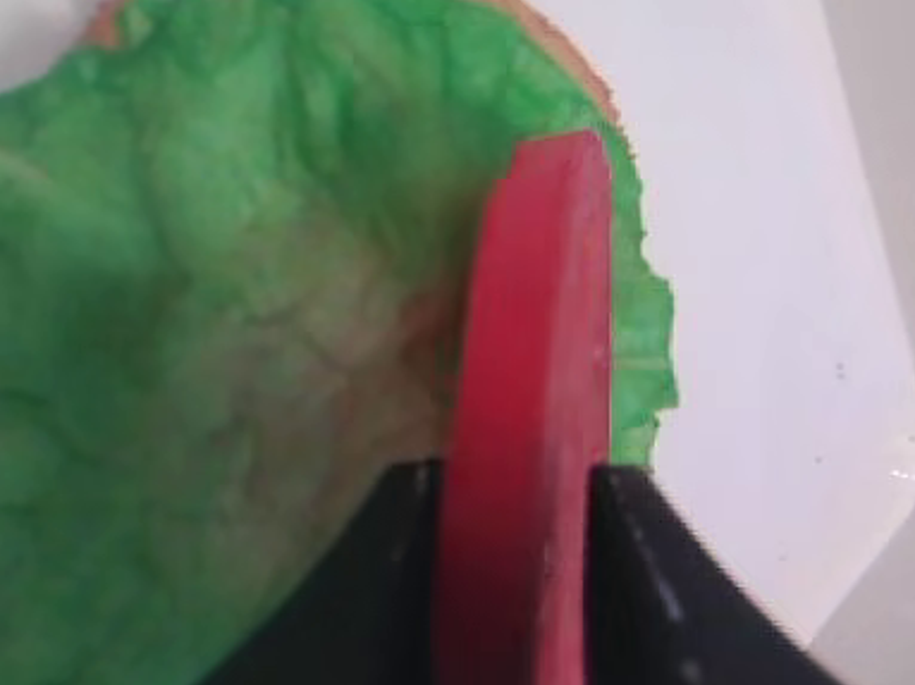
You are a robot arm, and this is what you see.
<question>Fingertips: closer than 2 inches to the tomato slice at pixel <526, 485>?</question>
<answer>yep</answer>
<question>The lettuce leaf at pixel <197, 435>, left of the hand or right of it?</question>
<answer>left</answer>
<question>How far in the gripper's pointing direction does the lettuce leaf at pixel <197, 435> lie beyond the fingertips? Give it in inches.</question>
<answer>0.7 inches</answer>
